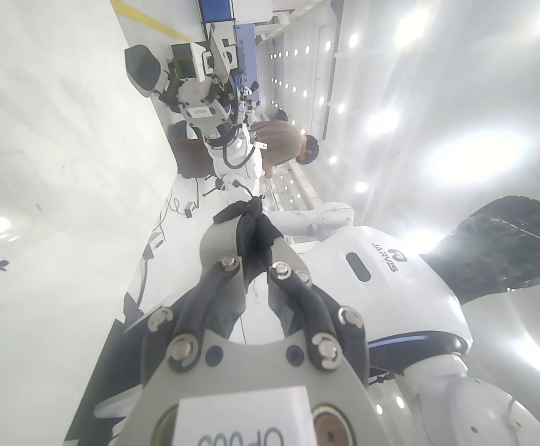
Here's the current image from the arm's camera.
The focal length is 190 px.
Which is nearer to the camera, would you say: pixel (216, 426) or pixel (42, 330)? Pixel (216, 426), I think.
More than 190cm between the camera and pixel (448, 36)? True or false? true
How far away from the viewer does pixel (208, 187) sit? Looks like 350cm.
